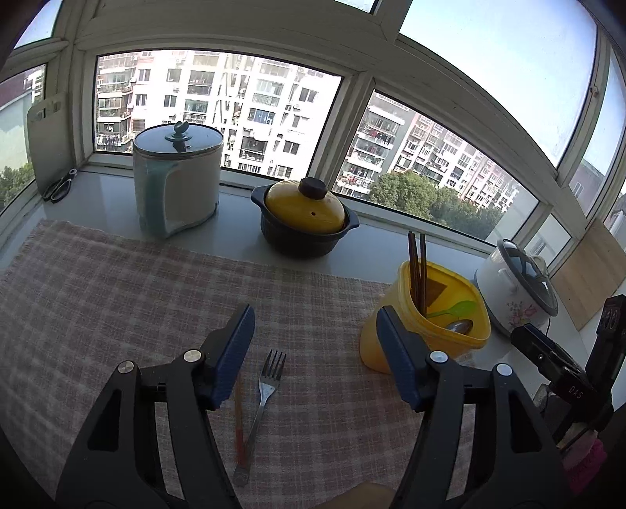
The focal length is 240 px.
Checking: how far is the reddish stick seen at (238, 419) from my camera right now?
20.7 centimetres
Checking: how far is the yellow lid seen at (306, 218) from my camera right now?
37.6 centimetres
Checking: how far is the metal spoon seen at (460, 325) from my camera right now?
27.8 centimetres
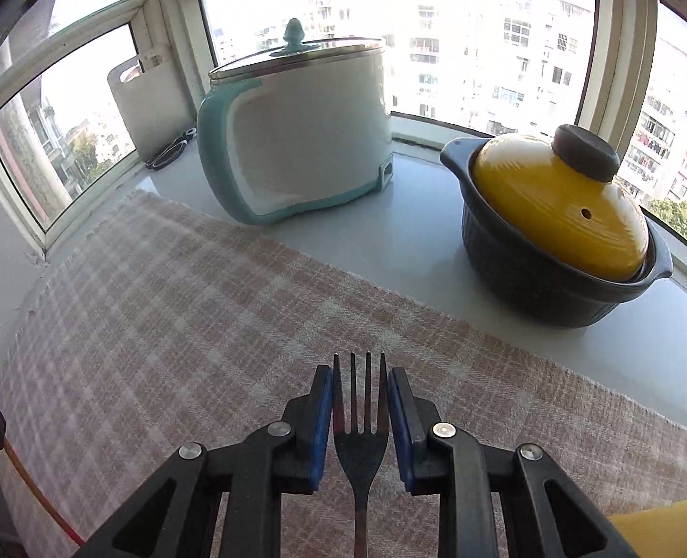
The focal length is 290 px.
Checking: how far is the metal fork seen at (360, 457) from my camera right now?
10.2 centimetres
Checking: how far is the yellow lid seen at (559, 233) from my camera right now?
12.3 centimetres
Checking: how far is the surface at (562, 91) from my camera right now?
20.7 centimetres
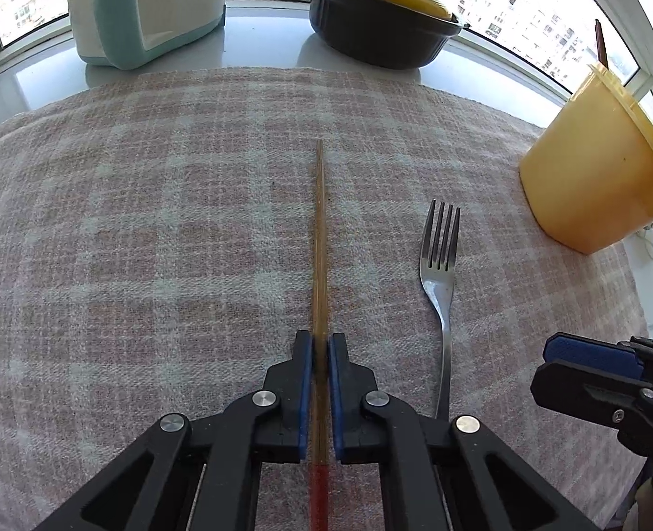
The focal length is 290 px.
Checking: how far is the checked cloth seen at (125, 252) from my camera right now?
12.1 centimetres
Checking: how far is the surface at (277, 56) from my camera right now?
21.5 centimetres
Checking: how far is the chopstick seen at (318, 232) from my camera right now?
14.6 centimetres
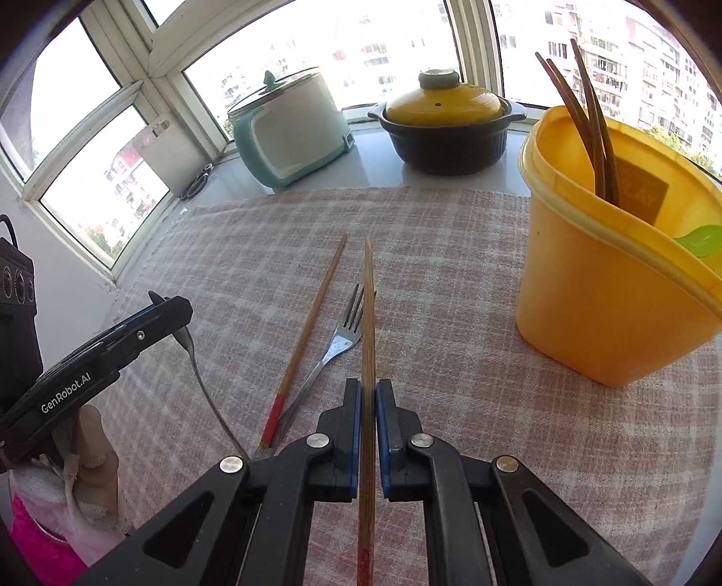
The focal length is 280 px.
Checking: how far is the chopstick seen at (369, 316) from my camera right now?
14.2 centimetres
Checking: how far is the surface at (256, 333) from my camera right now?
26.1 centimetres
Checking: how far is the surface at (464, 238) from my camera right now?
24.3 centimetres
